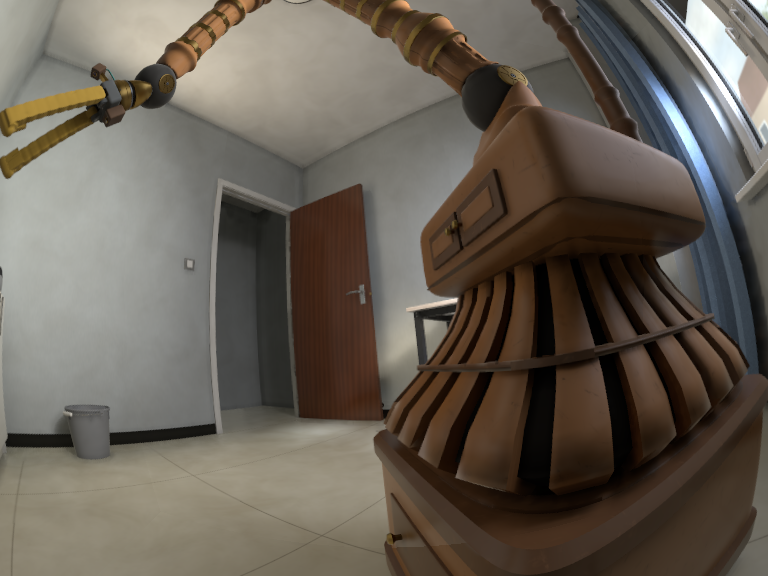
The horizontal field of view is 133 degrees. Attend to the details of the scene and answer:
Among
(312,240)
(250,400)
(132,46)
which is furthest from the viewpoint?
(250,400)

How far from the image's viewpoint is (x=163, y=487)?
0.922 metres

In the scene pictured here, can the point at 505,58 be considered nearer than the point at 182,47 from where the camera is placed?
No

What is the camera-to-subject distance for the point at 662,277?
1.129ft

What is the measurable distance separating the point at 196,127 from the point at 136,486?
2680 millimetres

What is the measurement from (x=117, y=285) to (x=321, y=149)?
2.327 m

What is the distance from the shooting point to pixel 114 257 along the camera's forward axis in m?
1.644

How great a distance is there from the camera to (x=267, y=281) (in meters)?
3.978

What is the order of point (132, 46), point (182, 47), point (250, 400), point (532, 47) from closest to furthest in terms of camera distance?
1. point (182, 47)
2. point (132, 46)
3. point (532, 47)
4. point (250, 400)

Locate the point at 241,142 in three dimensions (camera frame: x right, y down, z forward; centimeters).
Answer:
(-135.6, -138.5, 273.7)

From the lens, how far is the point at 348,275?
2.699 metres

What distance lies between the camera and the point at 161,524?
637 mm

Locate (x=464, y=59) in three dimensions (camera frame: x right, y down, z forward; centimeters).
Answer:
(15.4, -43.8, 51.5)

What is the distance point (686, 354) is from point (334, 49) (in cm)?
255.8

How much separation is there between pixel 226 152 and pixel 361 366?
2213mm

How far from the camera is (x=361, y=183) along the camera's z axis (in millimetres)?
2939

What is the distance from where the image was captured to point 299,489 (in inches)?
41.40

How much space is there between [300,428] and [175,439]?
36.87 inches

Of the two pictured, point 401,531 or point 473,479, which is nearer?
point 473,479

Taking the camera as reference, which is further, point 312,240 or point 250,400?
point 250,400

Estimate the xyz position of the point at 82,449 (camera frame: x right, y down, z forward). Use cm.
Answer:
(-150.9, 80.9, 101.7)

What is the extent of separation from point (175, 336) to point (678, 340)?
8.076ft

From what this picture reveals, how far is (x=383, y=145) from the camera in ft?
9.392
